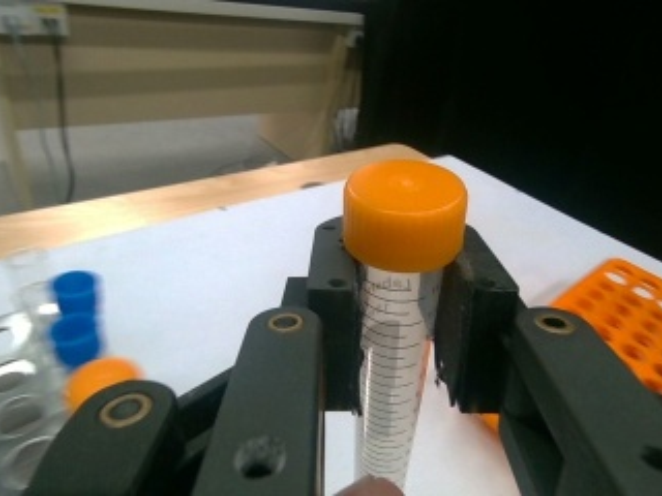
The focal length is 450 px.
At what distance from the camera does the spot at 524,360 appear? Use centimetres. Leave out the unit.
6.9
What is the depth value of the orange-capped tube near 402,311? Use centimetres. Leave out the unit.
9.2
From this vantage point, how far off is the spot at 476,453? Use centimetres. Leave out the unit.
27.5
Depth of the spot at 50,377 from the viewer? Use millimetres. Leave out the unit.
194
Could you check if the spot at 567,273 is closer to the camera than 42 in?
Yep
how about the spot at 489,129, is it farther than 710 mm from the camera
Yep
